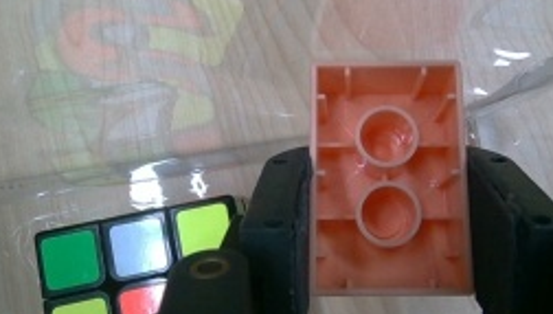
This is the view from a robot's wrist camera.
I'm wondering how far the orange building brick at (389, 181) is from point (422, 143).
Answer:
0.014 meters
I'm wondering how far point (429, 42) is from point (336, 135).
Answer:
0.102 meters
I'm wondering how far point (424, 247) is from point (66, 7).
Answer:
0.177 meters
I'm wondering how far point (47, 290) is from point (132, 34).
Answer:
0.109 meters
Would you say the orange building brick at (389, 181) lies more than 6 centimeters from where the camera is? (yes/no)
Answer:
yes
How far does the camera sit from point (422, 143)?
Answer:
0.107 meters
